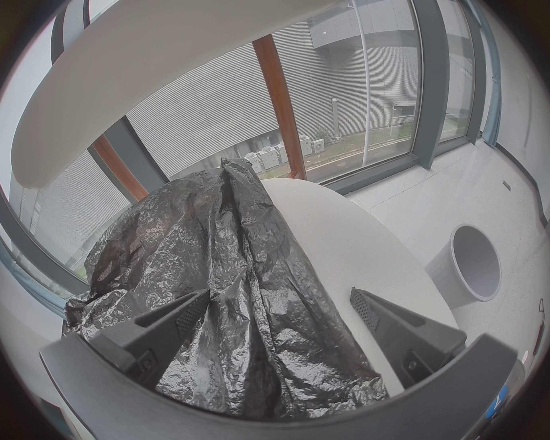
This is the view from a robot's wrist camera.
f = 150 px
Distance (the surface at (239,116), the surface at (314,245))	51.0 cm.
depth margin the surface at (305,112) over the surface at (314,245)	35.6 cm.
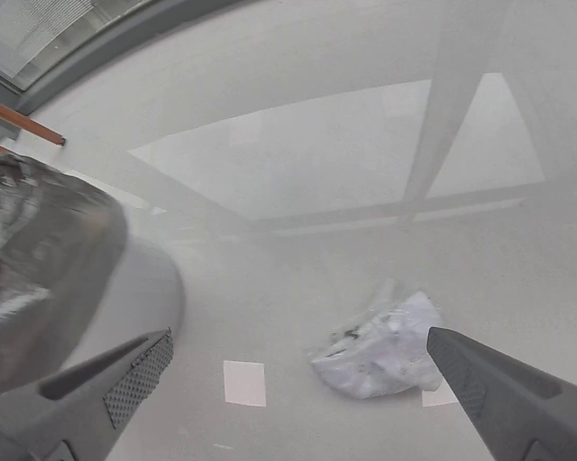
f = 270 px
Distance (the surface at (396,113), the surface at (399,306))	23.0 cm.
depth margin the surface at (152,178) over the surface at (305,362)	12.0 cm.
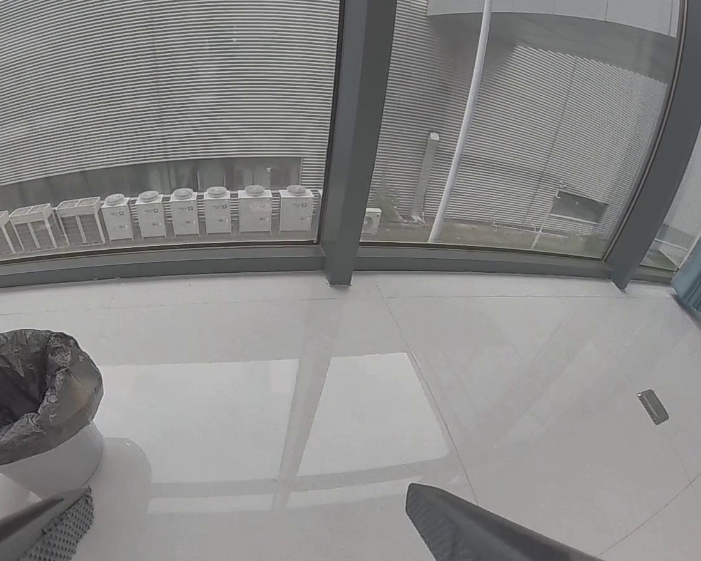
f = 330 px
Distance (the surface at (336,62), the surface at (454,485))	99.5 cm.
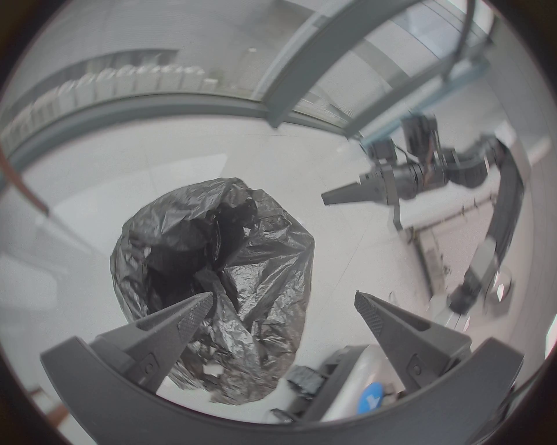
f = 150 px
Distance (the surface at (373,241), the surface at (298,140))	93.5 cm.
